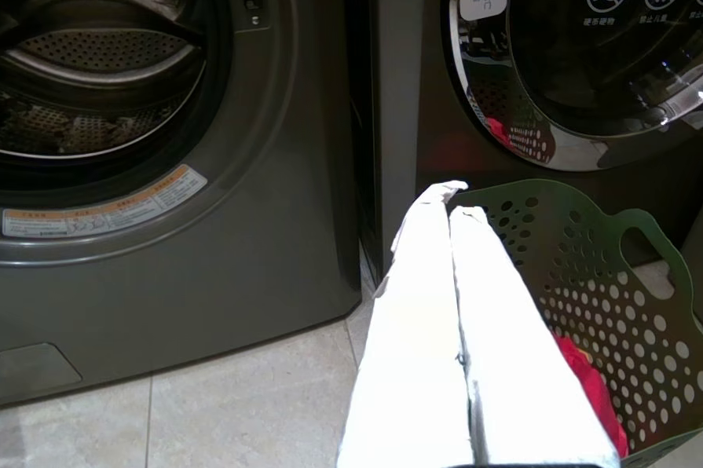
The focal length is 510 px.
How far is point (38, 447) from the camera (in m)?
0.76
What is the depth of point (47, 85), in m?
0.95
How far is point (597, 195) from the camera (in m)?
0.82
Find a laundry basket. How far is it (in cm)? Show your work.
Location: (660, 364)
Edges: (533, 180), (695, 432)
Size in the image = √((695 - 533)² + (432 - 180)²) = 300 px
True size ≈ 37.7 cm
Distance from the camera = focal length × true size / size in the image = 510 × 37.7 / 300 = 64.1 cm
